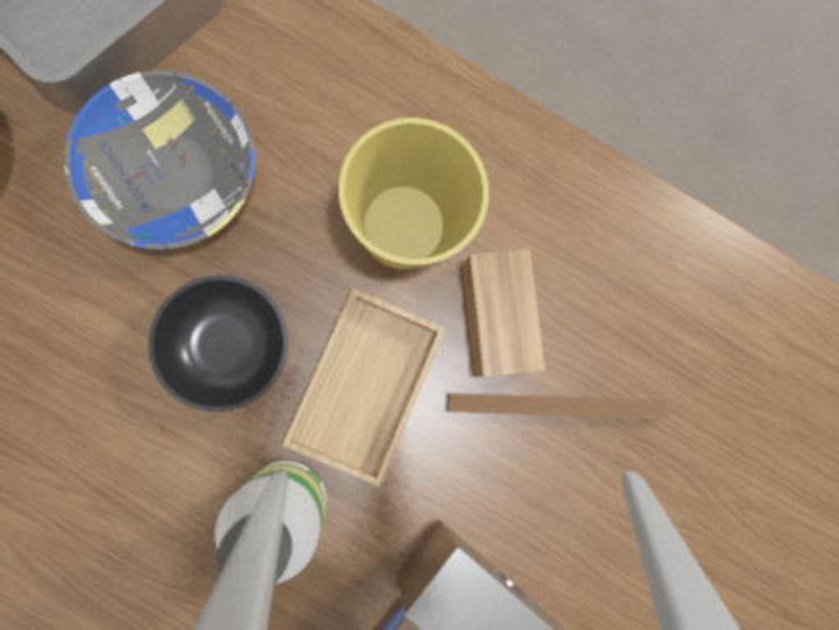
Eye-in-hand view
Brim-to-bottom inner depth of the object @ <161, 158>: 2.8 cm
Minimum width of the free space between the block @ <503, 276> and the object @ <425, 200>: 1.3 cm
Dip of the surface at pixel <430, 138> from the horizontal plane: 81°
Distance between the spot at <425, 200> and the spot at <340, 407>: 15.0 cm
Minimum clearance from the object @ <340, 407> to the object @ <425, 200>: 2.3 cm
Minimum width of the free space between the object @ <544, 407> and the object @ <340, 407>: 1.9 cm
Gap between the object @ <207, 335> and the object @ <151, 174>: 2.1 cm
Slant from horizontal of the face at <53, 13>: 0°
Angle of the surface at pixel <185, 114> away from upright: 51°
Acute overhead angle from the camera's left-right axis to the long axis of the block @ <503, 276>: 84°
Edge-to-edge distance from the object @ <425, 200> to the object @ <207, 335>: 6.5 cm
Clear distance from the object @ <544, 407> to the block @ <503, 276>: 1.1 cm
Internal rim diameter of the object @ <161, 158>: 10.8 cm
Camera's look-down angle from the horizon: 81°
